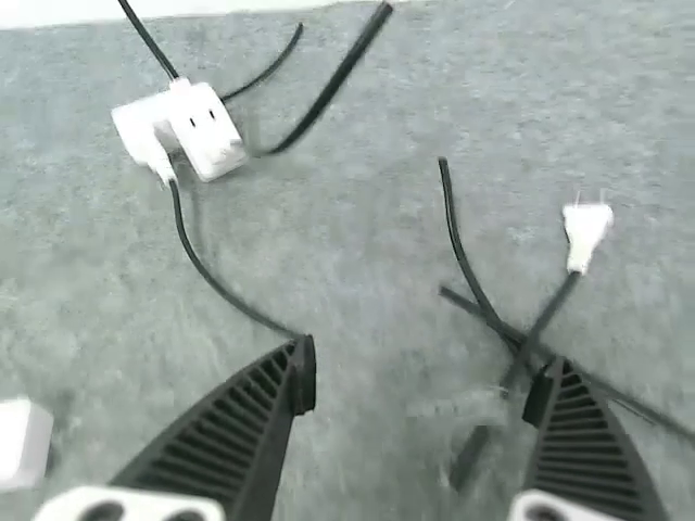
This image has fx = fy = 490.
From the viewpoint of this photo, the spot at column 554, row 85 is 33cm away.
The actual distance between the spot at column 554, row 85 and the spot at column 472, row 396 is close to 23cm.
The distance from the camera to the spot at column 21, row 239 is 28cm.
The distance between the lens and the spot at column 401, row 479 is 20cm.
